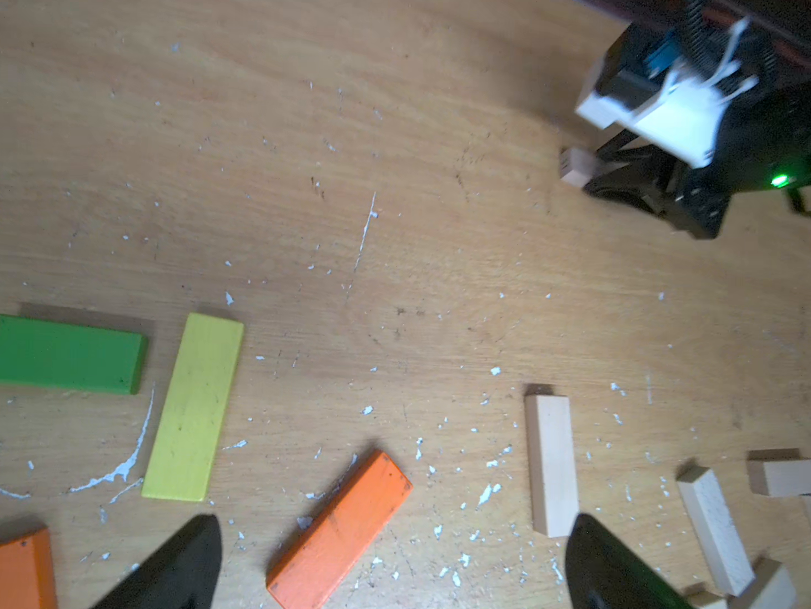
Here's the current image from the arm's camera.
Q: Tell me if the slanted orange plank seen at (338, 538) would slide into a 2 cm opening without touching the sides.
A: No
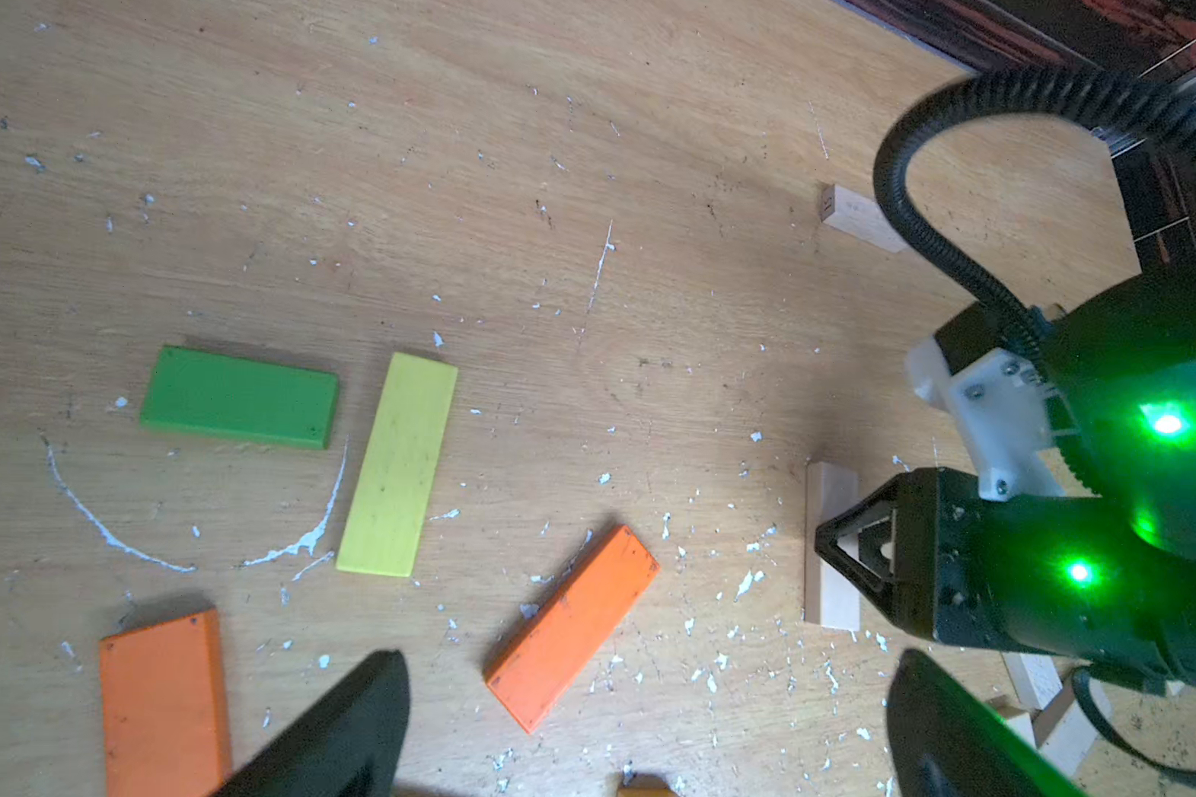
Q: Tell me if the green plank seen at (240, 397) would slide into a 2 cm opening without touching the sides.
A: No
